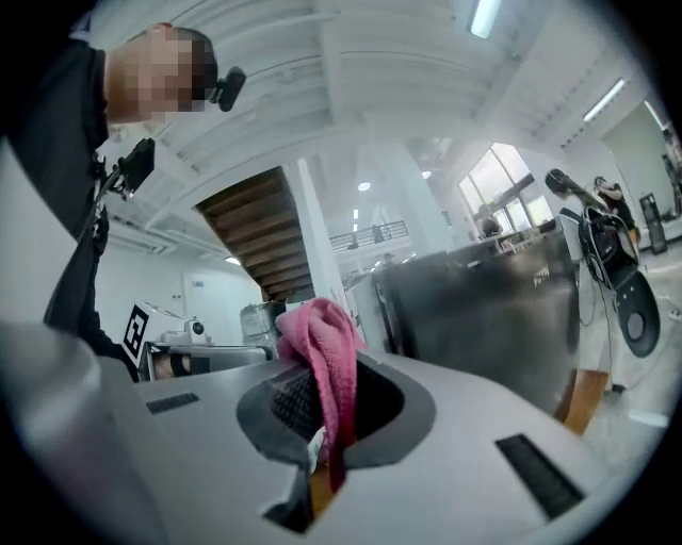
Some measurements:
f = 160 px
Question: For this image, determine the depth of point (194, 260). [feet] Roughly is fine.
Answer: 9

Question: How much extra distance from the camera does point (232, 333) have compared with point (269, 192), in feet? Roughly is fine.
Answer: 5

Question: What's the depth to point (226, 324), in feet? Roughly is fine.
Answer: 11

